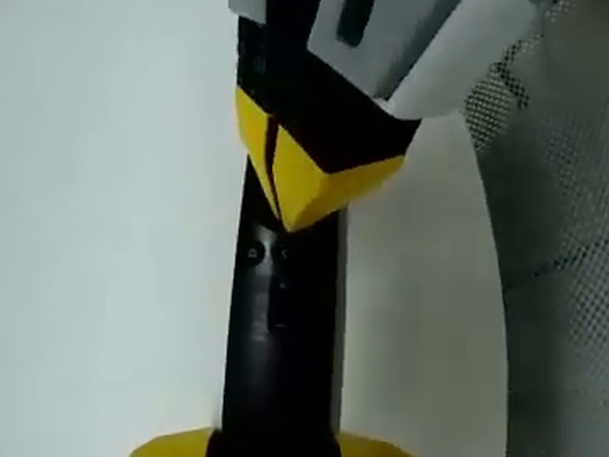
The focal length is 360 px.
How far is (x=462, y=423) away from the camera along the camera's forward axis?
0.401 feet

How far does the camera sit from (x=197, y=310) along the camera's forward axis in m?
0.134

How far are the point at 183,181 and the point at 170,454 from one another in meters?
0.113

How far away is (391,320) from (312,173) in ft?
0.264

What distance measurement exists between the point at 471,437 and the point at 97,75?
0.881 ft

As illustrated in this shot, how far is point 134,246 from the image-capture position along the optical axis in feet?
0.461

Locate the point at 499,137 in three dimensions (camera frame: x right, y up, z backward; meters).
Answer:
(0.116, 0.054, -0.184)

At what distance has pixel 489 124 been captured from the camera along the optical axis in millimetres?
190

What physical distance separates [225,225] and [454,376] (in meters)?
0.114

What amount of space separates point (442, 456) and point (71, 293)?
173mm

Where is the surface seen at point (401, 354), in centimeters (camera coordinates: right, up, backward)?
(3.9, -4.9, -13.1)

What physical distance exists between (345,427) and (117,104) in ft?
0.623

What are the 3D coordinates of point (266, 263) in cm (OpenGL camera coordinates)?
(-1.4, -1.3, -12.8)

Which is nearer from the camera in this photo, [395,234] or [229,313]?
[229,313]

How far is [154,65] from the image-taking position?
17.6 cm

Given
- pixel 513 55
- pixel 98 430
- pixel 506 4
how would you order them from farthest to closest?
pixel 513 55 → pixel 98 430 → pixel 506 4

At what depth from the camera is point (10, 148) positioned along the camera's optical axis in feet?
0.503

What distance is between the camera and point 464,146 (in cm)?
16.7

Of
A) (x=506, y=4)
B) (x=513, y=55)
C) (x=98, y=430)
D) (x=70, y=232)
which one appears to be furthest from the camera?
(x=513, y=55)

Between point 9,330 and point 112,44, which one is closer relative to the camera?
point 9,330

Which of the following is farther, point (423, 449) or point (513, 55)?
point (513, 55)

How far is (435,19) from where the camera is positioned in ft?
0.130

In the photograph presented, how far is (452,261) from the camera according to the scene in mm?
146
